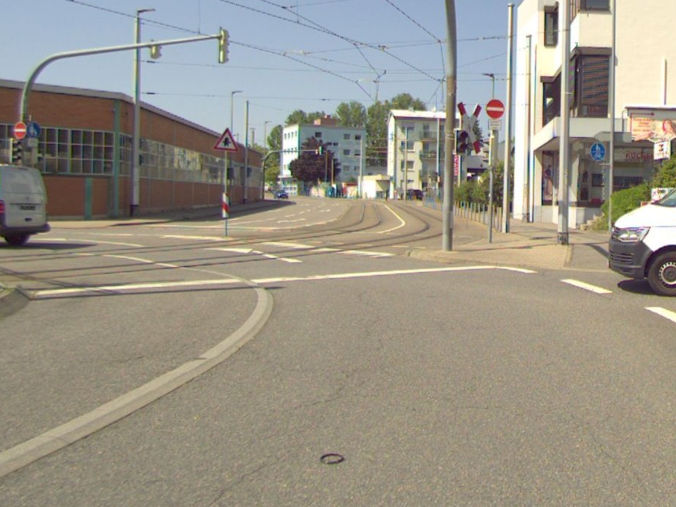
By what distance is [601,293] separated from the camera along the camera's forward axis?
9.91m

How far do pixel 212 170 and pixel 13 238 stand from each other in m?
39.7

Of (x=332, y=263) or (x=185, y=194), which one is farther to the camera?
(x=185, y=194)

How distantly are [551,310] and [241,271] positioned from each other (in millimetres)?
6089

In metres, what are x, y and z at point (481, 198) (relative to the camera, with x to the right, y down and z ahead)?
(10.94, -3.98, 55.12)

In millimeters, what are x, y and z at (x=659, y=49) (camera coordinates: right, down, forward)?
(13020, -7993, 27752)

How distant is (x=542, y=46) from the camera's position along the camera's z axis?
35.5 m

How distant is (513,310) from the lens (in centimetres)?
841

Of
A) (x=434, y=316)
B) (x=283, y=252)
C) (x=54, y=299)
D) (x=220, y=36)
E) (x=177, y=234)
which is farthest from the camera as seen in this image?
(x=220, y=36)

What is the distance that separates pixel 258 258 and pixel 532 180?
23.9 meters

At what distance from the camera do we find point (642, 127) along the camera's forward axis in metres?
25.8

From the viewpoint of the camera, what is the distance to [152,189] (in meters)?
44.1

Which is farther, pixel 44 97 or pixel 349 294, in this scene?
pixel 44 97

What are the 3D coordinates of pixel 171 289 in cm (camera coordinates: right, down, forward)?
(-207, 43, 1017)

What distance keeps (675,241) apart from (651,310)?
2.32 m

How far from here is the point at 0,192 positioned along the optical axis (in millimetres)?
19056

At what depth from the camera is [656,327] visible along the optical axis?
7.52m

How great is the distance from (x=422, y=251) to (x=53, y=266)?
737 cm

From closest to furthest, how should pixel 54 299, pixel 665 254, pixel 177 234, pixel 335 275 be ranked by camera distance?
pixel 54 299 → pixel 665 254 → pixel 335 275 → pixel 177 234

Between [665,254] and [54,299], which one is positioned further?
[665,254]

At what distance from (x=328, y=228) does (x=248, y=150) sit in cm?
5326

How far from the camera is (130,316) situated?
26.2 feet

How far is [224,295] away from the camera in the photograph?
31.3ft
